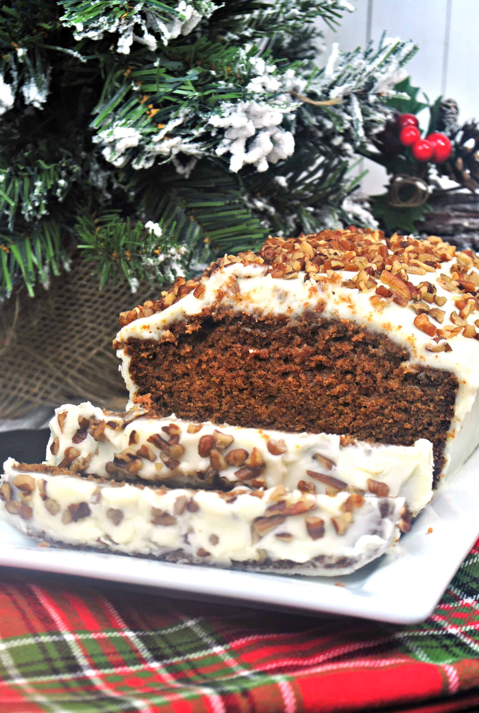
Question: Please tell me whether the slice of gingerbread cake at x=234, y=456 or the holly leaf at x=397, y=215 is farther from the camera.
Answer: The holly leaf

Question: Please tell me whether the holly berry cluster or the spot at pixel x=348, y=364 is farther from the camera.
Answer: The holly berry cluster

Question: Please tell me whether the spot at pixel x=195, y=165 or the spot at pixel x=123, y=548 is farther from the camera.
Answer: The spot at pixel x=195, y=165

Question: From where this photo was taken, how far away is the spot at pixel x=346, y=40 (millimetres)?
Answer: 640 mm

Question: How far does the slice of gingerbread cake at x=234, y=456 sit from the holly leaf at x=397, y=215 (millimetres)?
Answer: 224 mm

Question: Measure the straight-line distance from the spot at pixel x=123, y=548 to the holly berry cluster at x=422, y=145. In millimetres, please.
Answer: 267 mm

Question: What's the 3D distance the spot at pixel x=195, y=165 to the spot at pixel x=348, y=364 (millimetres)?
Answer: 128 mm

